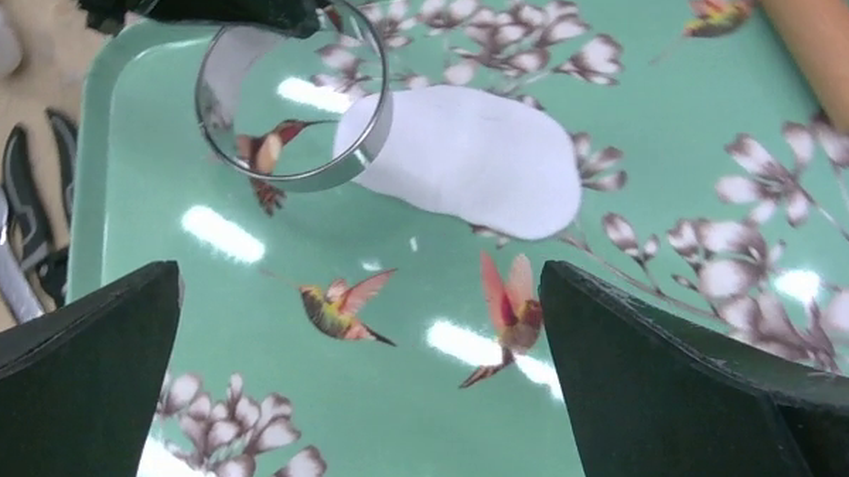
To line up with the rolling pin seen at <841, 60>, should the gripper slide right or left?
right
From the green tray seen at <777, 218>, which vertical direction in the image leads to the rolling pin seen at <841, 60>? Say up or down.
up
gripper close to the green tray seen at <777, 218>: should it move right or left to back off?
left
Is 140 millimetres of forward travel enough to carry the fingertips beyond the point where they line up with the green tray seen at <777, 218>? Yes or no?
yes
